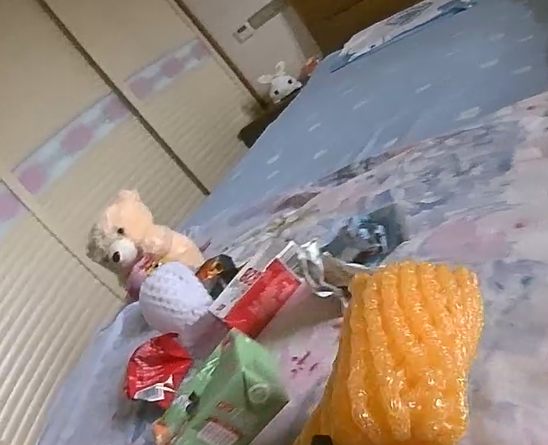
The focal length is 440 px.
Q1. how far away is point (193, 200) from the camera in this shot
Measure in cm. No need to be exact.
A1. 223 centimetres

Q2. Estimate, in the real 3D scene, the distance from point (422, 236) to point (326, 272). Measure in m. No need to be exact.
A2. 0.07 metres

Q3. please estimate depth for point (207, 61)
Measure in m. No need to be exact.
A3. 2.60 metres

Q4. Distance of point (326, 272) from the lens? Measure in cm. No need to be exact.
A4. 27 centimetres

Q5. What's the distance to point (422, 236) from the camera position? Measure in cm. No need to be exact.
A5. 29 centimetres

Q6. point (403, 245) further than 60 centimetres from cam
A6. No

